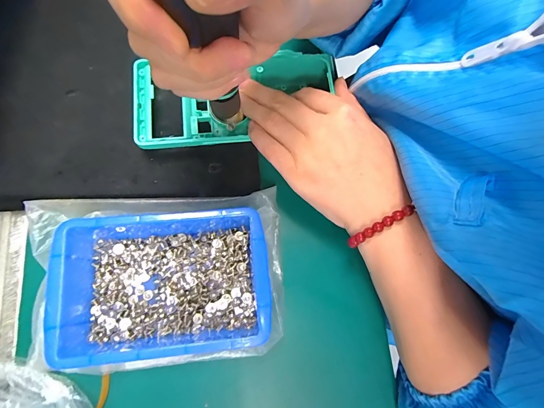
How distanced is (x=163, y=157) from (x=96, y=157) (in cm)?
5.4

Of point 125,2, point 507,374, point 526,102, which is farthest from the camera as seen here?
point 526,102

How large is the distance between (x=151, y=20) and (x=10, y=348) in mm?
277

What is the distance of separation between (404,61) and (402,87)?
25mm

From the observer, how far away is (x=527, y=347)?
155 mm

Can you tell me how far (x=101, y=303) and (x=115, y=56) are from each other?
216mm

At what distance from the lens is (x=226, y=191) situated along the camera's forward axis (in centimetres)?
27.3

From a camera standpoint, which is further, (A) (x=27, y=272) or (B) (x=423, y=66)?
(A) (x=27, y=272)

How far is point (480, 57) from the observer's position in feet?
0.65

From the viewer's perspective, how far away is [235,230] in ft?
0.88

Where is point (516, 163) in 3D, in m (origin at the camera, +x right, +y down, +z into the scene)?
(0.135, -0.022, 0.175)

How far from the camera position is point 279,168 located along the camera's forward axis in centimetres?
24.0

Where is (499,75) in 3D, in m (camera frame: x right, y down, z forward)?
(0.136, -0.077, 0.190)

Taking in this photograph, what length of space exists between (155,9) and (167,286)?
202 millimetres

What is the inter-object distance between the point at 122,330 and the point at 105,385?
47 mm

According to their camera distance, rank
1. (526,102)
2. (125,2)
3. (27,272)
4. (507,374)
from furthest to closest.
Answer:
1. (27,272)
2. (526,102)
3. (507,374)
4. (125,2)

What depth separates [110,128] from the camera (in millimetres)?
275

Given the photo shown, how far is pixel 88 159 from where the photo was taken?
264mm

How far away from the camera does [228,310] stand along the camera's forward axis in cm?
24.8

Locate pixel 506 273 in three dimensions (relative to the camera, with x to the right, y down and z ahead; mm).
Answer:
(103, 30, 138)

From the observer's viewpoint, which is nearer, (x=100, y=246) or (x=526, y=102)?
(x=526, y=102)

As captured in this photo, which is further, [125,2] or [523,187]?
[523,187]

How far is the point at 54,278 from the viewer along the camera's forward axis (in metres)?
0.22
